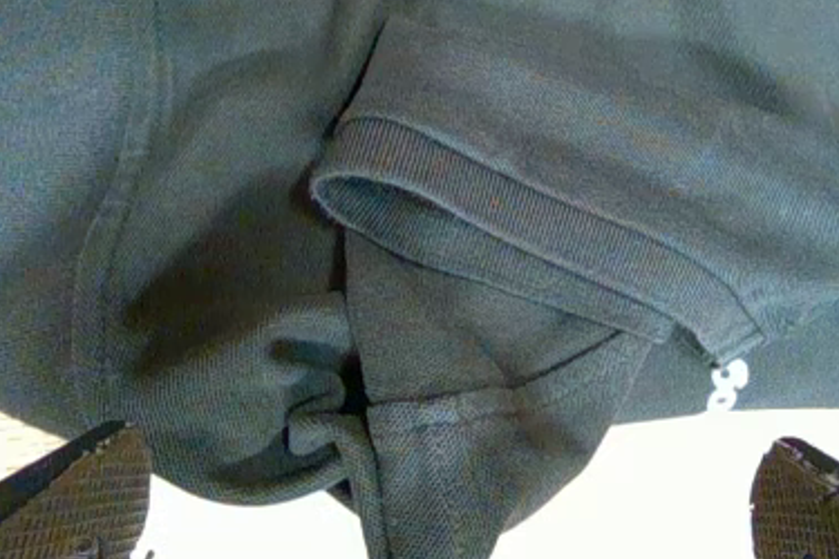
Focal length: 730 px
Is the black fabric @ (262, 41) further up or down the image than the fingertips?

The black fabric @ (262, 41) is further up in the image.

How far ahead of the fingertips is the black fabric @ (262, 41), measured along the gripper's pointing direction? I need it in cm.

Looking down the gripper's axis, the fingertips are behind the black fabric @ (262, 41) by 12.6 cm.

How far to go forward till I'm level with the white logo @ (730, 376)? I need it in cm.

Along the gripper's pointing direction, the white logo @ (730, 376) lies ahead of the fingertips by 11.5 cm.

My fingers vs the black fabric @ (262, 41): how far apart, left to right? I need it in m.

Laterally, the black fabric @ (262, 41) lies away from the gripper tips by 0.052 m left.

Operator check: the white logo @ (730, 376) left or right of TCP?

The side of the gripper that the white logo @ (730, 376) is on is the right.

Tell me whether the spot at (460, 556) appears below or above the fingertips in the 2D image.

The spot at (460, 556) appears below the fingertips in the 2D image.

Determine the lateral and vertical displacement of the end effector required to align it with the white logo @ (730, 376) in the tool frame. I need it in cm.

To center the white logo @ (730, 376) on the tool axis, the gripper moves 8.8 cm right and 7.9 cm down.

